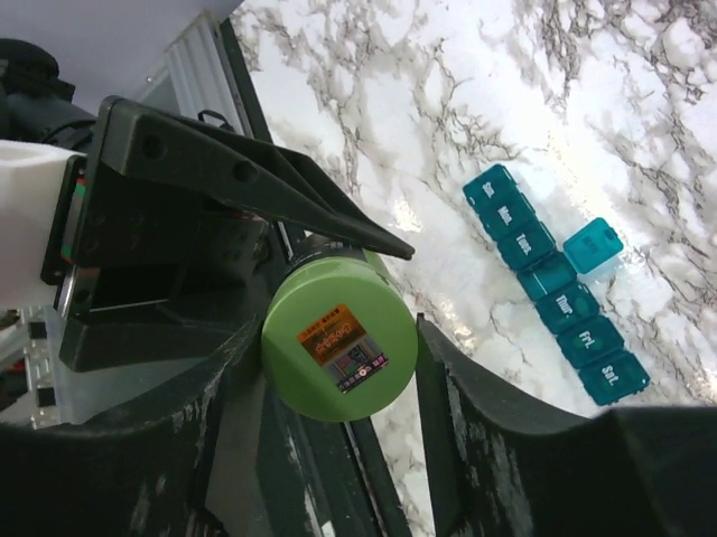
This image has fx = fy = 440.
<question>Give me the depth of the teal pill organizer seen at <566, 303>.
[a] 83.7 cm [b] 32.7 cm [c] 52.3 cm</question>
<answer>b</answer>
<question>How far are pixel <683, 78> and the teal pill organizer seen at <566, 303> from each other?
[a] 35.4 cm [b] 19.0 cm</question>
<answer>b</answer>
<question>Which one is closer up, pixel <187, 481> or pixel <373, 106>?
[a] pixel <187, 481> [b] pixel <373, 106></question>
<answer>a</answer>
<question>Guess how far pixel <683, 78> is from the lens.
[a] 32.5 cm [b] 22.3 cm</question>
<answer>a</answer>
